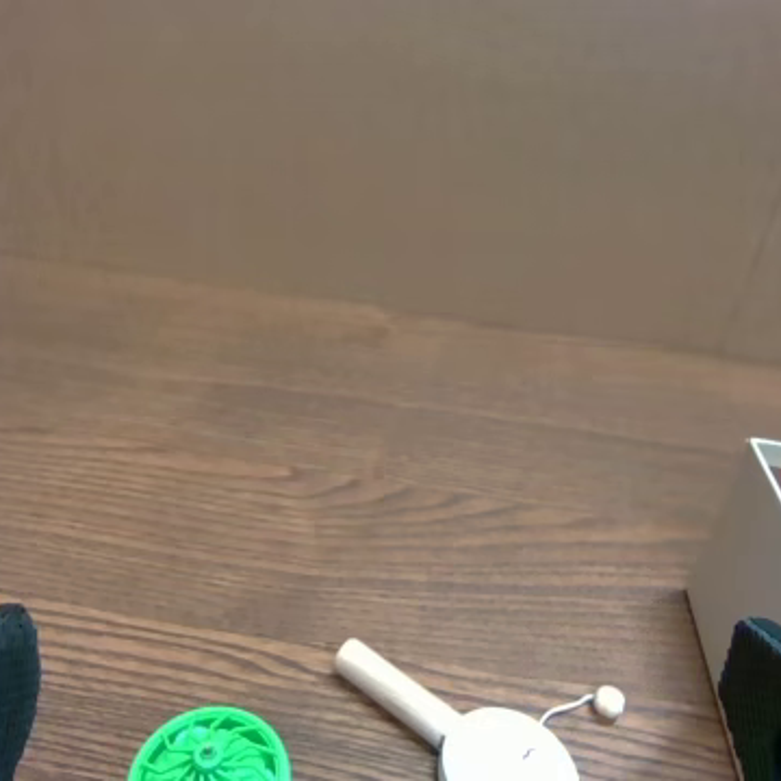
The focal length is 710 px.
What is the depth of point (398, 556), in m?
0.35
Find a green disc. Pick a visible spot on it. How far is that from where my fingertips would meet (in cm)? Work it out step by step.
Where the fingertips would meet: at (379, 642), depth ≈ 9.5 cm
Green disc: at (218, 745), depth ≈ 23.3 cm
Forward = object depth - fingertip depth = 23.3 - 9.5 = 13.8 cm
Right of the fingertips ≈ -5.5 cm
Down from the fingertips ≈ 8.3 cm
Straight-line distance = √(forward² + right² + down²) = √(13.8² + (-5.5)² + 8.3²) = 17.0 cm
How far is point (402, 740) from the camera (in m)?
0.27
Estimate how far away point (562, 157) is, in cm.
54.3
